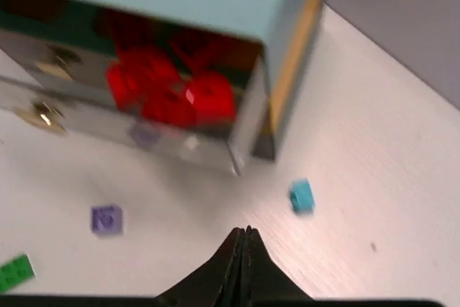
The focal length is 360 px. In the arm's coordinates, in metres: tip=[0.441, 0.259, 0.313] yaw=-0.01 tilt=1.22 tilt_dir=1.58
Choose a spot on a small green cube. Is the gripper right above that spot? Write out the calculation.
Small green cube: pixel (16, 271)
Where the gripper would land: (267, 291)
Offset right in the image: about -0.313 m
Offset up in the image: about 0.022 m
Image right, in the arm's axes = (cos(yaw), sin(yaw)) = (cos(-0.01), sin(-0.01)) = (1.000, -0.010)
Image up, in the arm's axes = (-sin(yaw), cos(yaw)) = (0.010, 1.000)
Move = offset right * image right + offset up * image up = -0.313 * (1.000, -0.010) + 0.022 * (0.010, 1.000) = (-0.313, 0.025) m
Target = tip + move = (0.441, 0.259) + (-0.313, 0.025) = (0.128, 0.284) m
Distance to move = sqrt((-0.313)^2 + 0.025^2) = 0.314 m
Lined up (within 0.02 m)? 0.314 >= 0.02, so no
